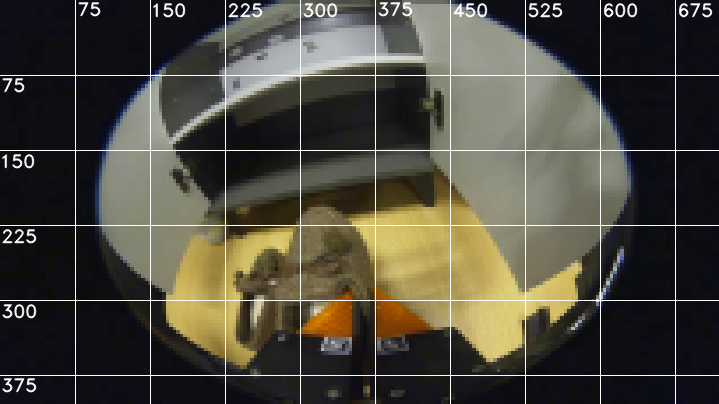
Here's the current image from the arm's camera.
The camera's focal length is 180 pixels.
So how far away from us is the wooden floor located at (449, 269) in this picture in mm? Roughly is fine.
259 mm
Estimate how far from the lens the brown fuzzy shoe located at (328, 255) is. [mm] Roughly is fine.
150 mm
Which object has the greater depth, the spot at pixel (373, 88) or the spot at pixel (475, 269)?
the spot at pixel (373, 88)
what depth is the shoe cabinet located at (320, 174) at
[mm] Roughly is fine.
303 mm
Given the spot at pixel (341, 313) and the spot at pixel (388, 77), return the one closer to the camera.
the spot at pixel (341, 313)
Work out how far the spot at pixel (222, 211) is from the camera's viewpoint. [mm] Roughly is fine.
288 mm
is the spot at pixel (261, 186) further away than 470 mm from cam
no
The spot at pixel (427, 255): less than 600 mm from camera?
yes
